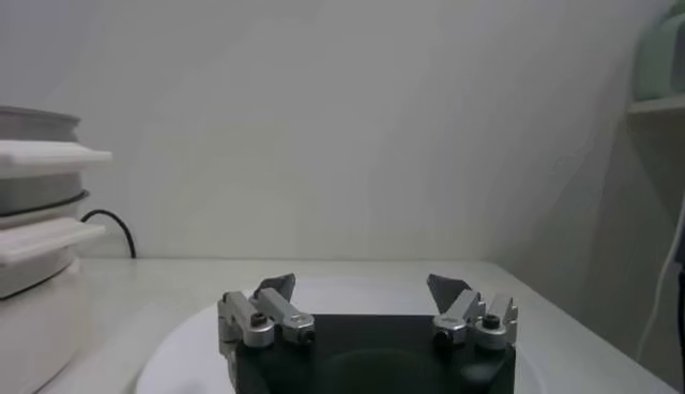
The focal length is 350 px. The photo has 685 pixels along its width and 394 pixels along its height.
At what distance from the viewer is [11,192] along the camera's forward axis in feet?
0.789

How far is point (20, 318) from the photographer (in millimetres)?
251

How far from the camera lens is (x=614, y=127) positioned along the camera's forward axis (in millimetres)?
612

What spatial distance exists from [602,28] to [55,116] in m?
0.761

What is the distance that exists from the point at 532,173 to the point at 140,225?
2.248 feet

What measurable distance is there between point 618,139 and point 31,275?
81.6 centimetres

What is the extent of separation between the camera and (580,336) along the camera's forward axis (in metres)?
0.381

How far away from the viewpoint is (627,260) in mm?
655

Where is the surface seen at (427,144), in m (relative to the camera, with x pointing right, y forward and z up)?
(0.138, 0.597, 0.093)

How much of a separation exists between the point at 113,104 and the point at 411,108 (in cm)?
48.9

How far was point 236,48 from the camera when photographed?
562 millimetres

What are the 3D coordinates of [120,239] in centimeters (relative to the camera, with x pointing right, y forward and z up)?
(-38.5, 59.3, -6.9)

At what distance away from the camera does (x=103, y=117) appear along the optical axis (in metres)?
0.570

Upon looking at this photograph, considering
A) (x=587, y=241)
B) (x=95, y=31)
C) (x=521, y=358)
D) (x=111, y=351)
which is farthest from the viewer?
(x=587, y=241)

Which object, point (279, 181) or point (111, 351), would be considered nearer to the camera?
point (111, 351)

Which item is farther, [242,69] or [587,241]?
[587,241]

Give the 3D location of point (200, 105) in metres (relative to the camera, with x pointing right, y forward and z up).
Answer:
(-0.239, 0.573, 0.153)

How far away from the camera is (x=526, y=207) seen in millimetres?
627

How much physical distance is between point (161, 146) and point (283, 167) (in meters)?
0.204

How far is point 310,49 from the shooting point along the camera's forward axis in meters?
0.564

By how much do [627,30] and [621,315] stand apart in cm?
51.9

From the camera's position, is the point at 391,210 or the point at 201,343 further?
the point at 391,210

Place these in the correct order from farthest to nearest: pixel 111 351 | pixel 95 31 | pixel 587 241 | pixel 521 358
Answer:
pixel 587 241 > pixel 95 31 > pixel 111 351 > pixel 521 358
